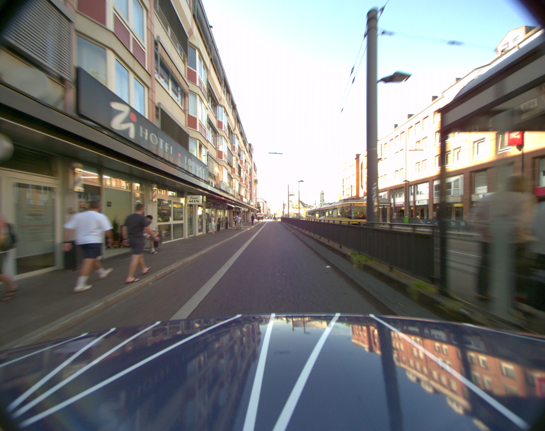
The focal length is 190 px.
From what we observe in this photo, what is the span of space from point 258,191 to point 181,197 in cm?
4816

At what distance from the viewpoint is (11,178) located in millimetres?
4026

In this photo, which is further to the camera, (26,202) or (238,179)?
(238,179)

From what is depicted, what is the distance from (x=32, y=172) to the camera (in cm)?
487

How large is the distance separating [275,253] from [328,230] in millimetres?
2487

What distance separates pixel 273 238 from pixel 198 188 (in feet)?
20.0

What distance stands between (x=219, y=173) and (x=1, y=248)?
17073 mm

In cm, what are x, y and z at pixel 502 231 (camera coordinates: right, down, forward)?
(237, 14, 198)

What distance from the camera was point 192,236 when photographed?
13284mm

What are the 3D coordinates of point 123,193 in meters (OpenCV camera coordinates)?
(-5.52, -0.88, 7.04)

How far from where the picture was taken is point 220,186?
15.9 meters

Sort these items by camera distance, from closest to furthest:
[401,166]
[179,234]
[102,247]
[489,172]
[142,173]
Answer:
1. [102,247]
2. [142,173]
3. [179,234]
4. [489,172]
5. [401,166]

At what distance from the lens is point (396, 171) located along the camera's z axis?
113 ft

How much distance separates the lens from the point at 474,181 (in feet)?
70.0

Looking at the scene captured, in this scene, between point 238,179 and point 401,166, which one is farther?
point 401,166

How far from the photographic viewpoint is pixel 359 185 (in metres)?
50.9

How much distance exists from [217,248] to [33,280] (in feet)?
20.6

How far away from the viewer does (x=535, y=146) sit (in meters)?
16.1

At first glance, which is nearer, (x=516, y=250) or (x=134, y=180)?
(x=516, y=250)

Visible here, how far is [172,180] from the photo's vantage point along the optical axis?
28.1ft

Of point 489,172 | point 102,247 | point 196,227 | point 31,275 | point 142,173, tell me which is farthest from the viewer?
point 489,172

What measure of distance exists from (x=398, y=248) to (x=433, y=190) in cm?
3053

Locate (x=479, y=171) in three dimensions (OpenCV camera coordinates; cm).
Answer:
(2245, -506, 2087)
